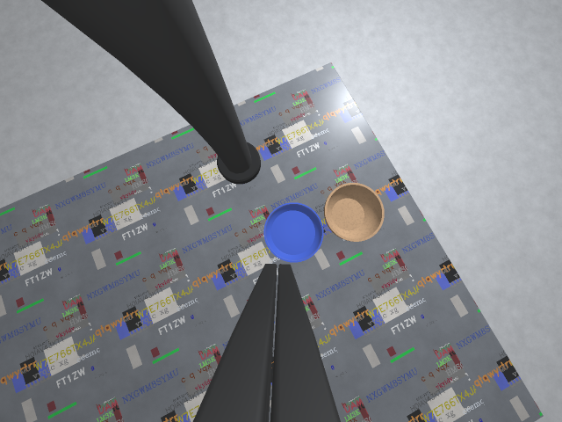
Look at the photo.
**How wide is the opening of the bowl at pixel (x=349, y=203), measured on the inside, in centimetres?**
10.4 centimetres

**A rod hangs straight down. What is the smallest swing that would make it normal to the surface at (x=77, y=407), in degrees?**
0°

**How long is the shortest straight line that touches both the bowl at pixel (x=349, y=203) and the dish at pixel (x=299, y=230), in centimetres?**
0.8 centimetres

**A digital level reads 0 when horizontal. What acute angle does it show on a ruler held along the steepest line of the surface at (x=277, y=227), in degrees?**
0°

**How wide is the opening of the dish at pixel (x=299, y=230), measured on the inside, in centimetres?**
11.1 centimetres

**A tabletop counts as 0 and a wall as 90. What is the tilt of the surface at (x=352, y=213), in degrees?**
0°

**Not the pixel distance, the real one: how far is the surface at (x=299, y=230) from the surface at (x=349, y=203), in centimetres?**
11.7 centimetres

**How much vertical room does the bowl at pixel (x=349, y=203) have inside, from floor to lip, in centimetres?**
3.8 centimetres

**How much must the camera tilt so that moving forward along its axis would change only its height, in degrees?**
9°

